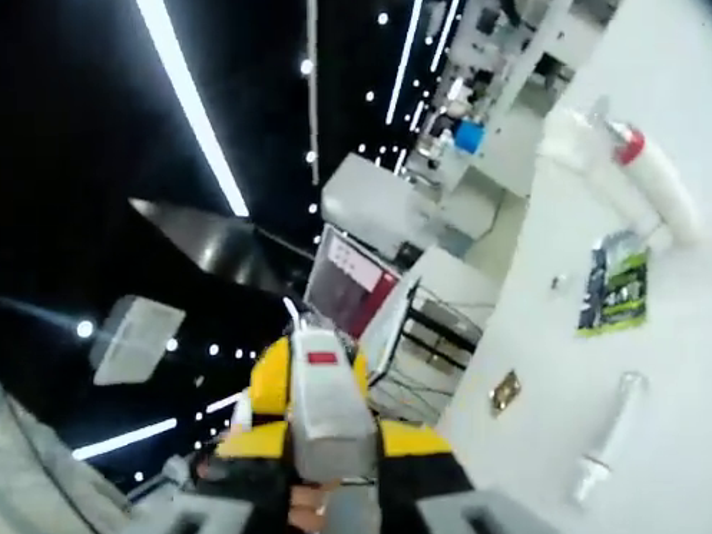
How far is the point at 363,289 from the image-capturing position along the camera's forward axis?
774mm

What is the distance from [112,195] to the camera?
1.671 meters

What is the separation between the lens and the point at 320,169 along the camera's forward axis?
468.7 cm

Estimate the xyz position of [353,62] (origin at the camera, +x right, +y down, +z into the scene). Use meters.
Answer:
(0.016, -2.989, 3.623)

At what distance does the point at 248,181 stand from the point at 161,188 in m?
1.280

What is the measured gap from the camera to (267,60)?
237.0cm

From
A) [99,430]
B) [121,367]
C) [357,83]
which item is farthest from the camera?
[357,83]

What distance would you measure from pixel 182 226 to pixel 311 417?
2.356 feet

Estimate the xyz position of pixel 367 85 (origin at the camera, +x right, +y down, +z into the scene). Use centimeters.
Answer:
(24.1, -306.9, 438.2)

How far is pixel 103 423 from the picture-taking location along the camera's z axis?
232.8cm

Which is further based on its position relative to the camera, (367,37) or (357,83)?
(357,83)

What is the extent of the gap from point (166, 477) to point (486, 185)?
7.256m

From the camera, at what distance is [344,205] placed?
4887 millimetres

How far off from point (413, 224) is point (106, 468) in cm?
631.1

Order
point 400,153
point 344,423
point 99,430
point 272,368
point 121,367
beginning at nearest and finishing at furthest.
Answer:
point 344,423 → point 272,368 → point 121,367 → point 99,430 → point 400,153

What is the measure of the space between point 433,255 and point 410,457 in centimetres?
215.1

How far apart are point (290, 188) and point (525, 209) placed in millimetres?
3149

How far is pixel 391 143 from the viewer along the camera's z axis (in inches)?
226.72

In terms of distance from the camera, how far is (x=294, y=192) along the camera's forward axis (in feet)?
14.523

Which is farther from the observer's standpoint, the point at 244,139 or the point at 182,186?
the point at 244,139

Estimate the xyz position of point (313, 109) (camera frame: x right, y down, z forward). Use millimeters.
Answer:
(-508, -2014, 3413)

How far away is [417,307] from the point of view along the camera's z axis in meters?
2.078

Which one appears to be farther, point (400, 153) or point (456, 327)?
point (400, 153)
